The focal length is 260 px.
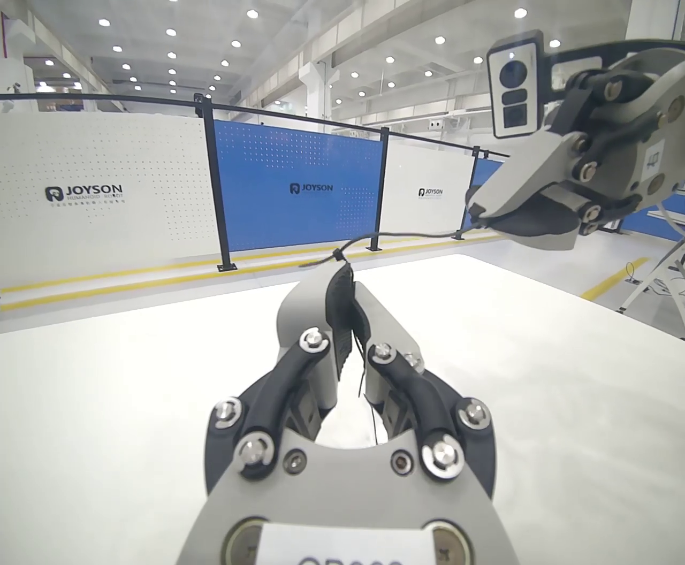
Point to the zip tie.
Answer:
(339,255)

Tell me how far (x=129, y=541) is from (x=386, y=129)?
2708mm

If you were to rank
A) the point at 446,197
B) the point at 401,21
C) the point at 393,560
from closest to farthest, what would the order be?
the point at 393,560 < the point at 446,197 < the point at 401,21

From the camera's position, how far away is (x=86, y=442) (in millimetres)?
199

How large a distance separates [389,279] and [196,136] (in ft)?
6.01

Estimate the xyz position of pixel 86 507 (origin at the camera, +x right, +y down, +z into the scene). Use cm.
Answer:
(-18.3, 15.7, 15.6)

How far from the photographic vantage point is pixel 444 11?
3819 mm

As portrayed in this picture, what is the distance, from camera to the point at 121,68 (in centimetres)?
453.9

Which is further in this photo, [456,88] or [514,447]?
[456,88]

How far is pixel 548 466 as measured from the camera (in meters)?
0.20

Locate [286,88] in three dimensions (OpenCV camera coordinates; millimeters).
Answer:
(-1332, -4168, 5317)

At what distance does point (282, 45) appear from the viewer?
14.497 ft

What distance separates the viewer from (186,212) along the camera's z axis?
5.838 ft

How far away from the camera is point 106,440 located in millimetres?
203

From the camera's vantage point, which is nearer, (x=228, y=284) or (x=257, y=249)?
(x=228, y=284)

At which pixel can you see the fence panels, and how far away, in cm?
(279, 187), 205.5 cm

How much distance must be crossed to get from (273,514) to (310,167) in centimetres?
231.4

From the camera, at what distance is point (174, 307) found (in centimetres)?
41.5

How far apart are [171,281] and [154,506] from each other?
1.98m
